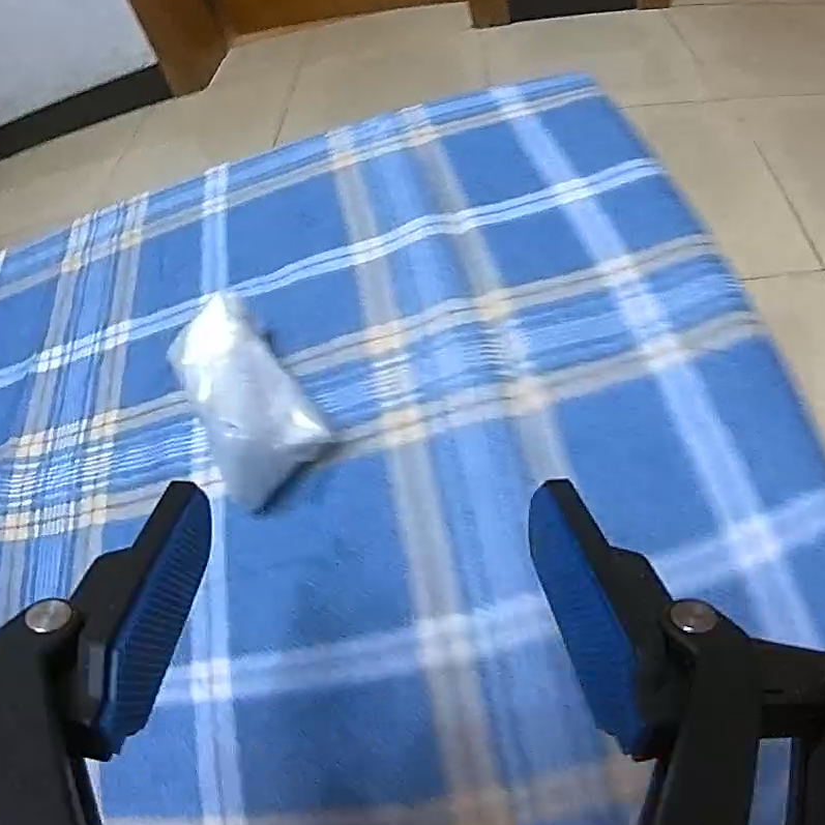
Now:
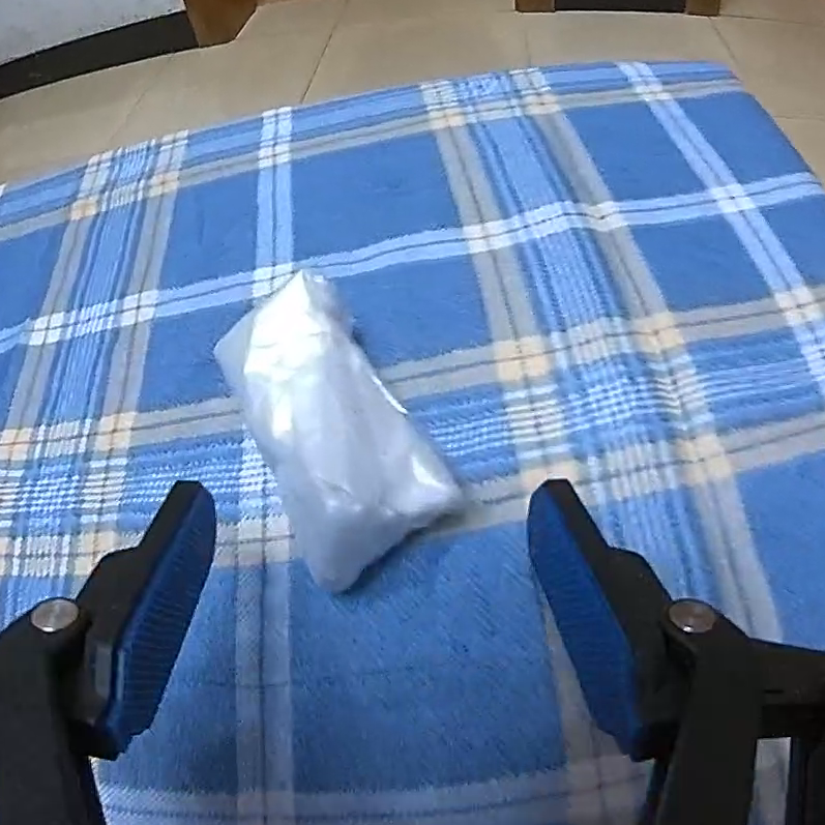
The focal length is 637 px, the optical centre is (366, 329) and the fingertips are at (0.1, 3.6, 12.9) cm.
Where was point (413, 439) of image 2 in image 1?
[296, 398]
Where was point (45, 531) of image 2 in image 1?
[56, 502]
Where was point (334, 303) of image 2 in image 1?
[245, 311]
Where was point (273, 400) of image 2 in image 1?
[200, 379]
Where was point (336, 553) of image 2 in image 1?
[245, 482]
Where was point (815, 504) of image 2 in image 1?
[623, 423]
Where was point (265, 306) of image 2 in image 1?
[196, 319]
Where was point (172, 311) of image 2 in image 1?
[142, 334]
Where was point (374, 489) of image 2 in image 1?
[263, 432]
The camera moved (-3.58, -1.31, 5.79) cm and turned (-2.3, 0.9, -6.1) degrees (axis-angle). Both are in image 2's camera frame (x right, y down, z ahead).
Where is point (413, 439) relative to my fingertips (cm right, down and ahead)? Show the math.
In image 1: (296, 398)
Lens distortion: small
Corrected for the turn = (296, 398) rotated by (2.3, -0.9, 6.1) degrees = (281, 364)
Shift in x = 281 − 413 = -132 px
Pixels from centre = 281 − 366 = -85 px
Depth = (focal length × move right − pixels from centre × move ahead) / shift = (637 × (-3.58) − (-85) × 5.79) / (-132) = (-2280.46 − (-492.15)) / (-132) = -1788.31 / (-132) = 13.5 cm
Right of the camera = (x − centre x) × depth / focal length = (413 − 366) × 13.5 / 637 = 1.0 cm
Down from the camera = (y − centre y) × depth / focal length = (439 − 329) × 13.5 / 637 = 2.3 cm
From the fingertips = (right, down, depth) − fingertips = (1.0, 2.3, 13.5) − (0.1, 3.6, 12.9) = (0.9, -1.3, 0.6) cm
If I closed now, would that point be between the fingertips? maybe
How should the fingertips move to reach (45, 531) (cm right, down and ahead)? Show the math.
In image 1: (56, 502)
Lens distortion: too large to triangulate
Depth by eye ≈ 15.4 cm
Right of the camera ≈ -8.9 cm
Down from the camera ≈ 5.6 cm
From the fingertips = (right, down, depth) − fingertips = (-8.9, 5.6, 15.4) − (0.1, 3.6, 12.9) = (-9.0, 2.0, 2.5) cm
If I closed now, would that point be between the fingertips? no
